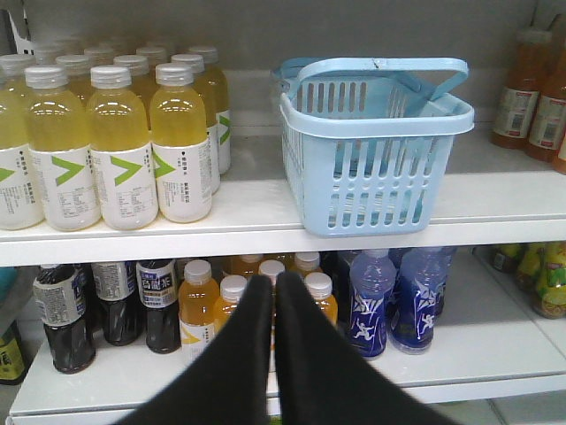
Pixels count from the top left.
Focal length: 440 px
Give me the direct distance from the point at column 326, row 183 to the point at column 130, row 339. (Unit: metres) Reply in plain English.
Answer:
Around 0.482 meters, point to point.
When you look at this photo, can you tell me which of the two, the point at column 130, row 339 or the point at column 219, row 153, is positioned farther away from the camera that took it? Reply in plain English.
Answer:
The point at column 130, row 339, by depth.
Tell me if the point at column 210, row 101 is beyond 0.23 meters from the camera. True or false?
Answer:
true
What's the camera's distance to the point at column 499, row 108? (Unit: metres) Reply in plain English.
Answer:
Close to 0.792 meters.
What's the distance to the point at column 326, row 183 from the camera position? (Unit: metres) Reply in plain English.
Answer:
Roughly 0.470 meters from the viewpoint.
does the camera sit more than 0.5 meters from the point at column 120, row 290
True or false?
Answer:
true
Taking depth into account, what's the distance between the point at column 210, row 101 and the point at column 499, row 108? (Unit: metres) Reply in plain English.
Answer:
My estimate is 0.543 meters.
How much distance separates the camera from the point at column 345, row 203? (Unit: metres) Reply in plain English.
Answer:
0.492 meters from the camera.
